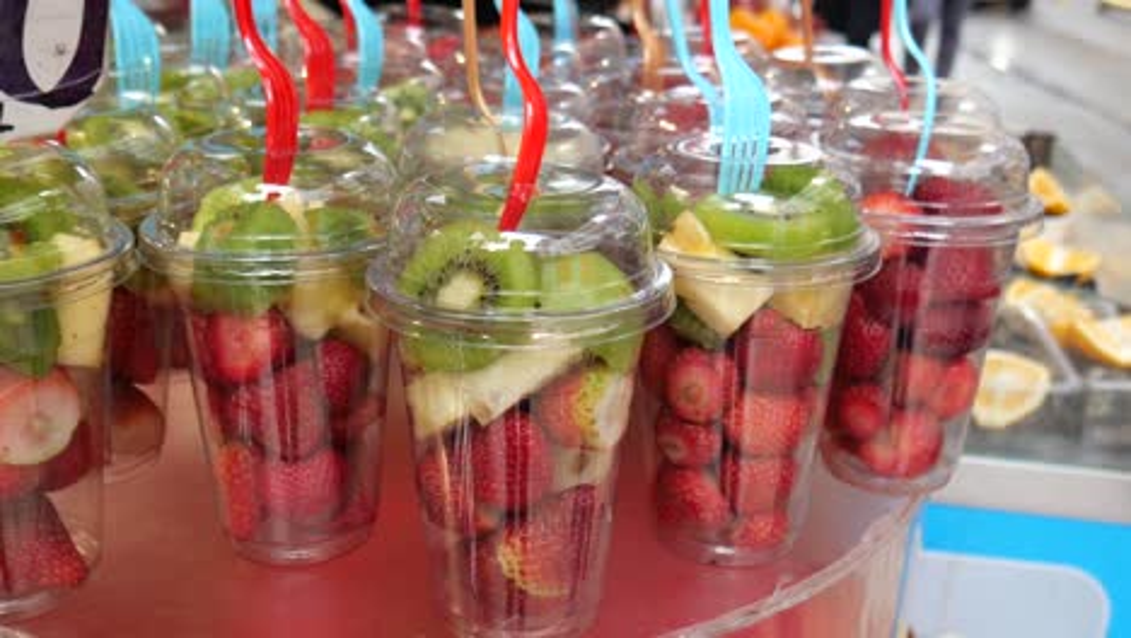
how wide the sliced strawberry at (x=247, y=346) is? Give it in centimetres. I'd estimate 3.1 centimetres.
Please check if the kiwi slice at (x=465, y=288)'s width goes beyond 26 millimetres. yes
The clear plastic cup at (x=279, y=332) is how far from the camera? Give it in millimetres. Its depth is about 619 millimetres.
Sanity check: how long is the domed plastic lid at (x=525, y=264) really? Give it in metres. Probably 0.095 metres.
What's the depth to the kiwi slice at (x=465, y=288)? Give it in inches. Looks like 22.6 inches.
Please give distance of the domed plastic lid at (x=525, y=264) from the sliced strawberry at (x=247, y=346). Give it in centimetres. Just about 11.2 centimetres.
